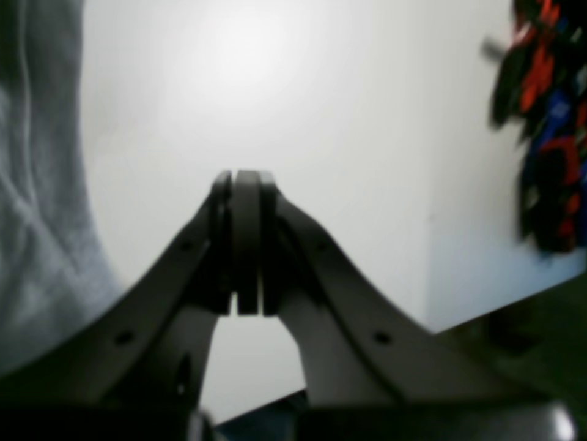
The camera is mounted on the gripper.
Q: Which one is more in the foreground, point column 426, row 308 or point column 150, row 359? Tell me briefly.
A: Pretty sure it's point column 150, row 359.
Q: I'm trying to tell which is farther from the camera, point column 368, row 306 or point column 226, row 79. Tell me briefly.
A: Point column 226, row 79 sits farther back.
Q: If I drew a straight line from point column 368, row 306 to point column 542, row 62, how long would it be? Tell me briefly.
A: Estimated: 470 millimeters.
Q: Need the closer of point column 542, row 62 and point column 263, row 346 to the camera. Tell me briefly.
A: Pretty sure it's point column 263, row 346.
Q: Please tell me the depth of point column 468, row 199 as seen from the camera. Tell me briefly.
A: About 394 millimeters.
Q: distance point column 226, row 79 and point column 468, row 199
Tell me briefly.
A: I'd say 311 millimeters.
